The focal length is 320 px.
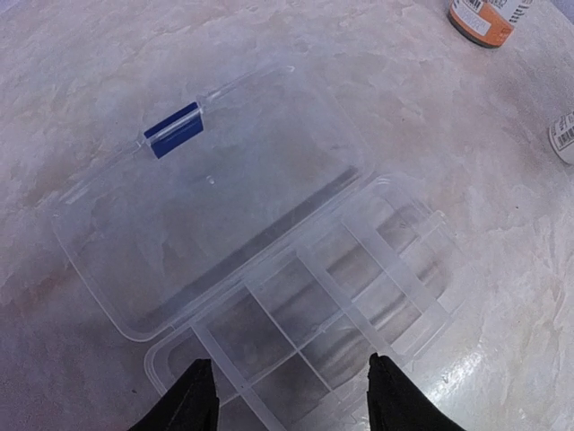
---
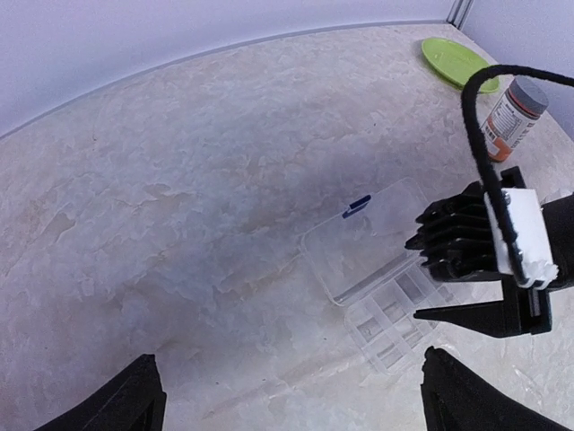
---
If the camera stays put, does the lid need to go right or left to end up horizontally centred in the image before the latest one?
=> right
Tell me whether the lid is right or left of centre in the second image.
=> right
